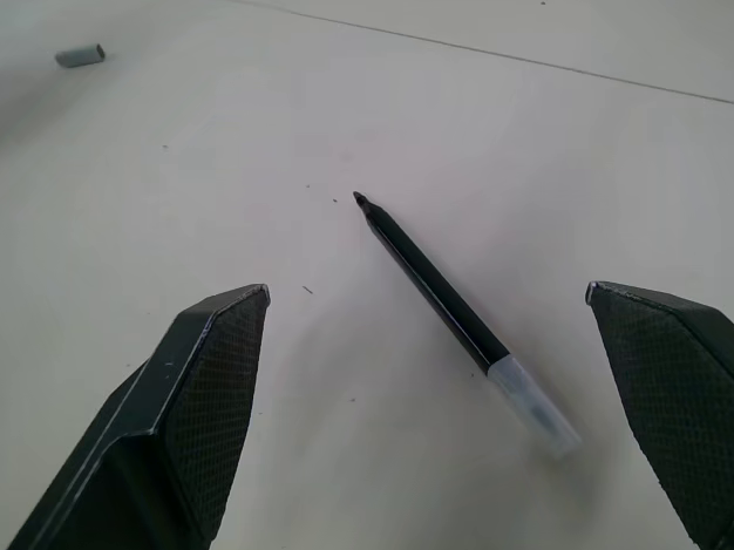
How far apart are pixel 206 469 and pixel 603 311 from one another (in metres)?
0.082

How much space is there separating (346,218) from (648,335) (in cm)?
13.4

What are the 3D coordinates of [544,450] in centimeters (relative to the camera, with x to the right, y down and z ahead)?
(5.2, 5.1, 13.5)

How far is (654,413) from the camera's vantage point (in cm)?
8.0

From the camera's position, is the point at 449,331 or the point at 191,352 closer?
the point at 191,352

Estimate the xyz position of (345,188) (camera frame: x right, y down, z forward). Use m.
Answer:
(-0.010, -0.038, 0.205)

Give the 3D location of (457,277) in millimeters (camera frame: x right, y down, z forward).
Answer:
(34, 1, 172)

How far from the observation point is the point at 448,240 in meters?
0.182

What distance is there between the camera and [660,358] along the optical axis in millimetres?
78

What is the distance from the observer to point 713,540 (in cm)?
6.6

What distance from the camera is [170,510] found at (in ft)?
0.201

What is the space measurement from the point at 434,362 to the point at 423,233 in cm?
5.3

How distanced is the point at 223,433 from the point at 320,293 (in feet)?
0.351

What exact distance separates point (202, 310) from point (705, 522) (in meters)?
0.083

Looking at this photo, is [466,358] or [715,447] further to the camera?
[466,358]

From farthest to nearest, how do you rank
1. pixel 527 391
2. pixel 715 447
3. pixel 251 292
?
pixel 527 391
pixel 251 292
pixel 715 447

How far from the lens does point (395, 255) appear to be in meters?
0.172

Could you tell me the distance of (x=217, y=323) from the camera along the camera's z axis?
0.073 metres

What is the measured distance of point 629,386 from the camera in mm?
88

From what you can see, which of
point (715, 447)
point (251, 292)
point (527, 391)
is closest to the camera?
point (715, 447)

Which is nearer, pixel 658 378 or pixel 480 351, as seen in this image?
pixel 658 378

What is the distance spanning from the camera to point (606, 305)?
96 millimetres

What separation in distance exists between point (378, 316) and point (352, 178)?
0.069 m
